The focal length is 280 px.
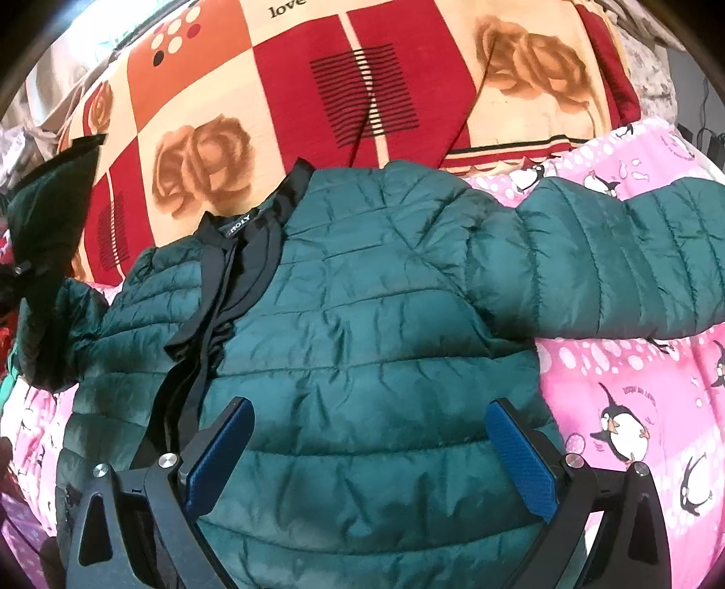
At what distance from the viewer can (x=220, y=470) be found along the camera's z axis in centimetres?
7.4

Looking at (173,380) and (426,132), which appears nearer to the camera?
(173,380)

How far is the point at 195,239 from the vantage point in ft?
1.018

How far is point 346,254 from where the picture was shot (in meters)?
0.216

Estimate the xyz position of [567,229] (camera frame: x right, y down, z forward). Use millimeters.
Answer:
(132, -60, 141)

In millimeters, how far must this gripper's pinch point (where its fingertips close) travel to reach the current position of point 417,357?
37

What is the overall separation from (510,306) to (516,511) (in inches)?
4.14

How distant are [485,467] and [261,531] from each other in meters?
0.107

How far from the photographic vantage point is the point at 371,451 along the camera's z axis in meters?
0.118

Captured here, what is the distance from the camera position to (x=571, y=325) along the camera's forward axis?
0.413ft

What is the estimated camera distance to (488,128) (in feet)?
0.837

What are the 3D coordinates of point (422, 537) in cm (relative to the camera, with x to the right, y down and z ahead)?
(2.3, 8.9, 8.8)

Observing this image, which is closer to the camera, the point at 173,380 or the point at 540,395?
the point at 540,395

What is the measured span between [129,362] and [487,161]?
1.437 feet

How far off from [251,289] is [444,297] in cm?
14.8

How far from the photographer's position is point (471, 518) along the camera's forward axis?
0.290 ft

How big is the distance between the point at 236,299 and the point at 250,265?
0.043m

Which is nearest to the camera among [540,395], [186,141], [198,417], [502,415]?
[502,415]

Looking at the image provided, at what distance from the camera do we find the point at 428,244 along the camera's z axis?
192 mm

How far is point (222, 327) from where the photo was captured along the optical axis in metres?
0.185

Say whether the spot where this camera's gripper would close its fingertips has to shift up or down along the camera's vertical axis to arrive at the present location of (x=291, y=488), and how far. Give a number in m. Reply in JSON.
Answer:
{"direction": "down", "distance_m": 0.042}

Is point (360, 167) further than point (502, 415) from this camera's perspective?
Yes

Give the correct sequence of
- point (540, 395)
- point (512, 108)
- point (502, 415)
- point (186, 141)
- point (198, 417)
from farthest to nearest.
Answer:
1. point (186, 141)
2. point (512, 108)
3. point (198, 417)
4. point (540, 395)
5. point (502, 415)

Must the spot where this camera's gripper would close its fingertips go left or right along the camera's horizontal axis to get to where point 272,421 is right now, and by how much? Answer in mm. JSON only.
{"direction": "left", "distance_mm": 50}

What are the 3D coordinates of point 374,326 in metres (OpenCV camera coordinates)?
(0.005, 0.003, 0.167)

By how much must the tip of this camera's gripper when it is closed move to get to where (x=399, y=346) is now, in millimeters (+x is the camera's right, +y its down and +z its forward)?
(18, -22, 25)

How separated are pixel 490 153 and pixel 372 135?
0.143 meters
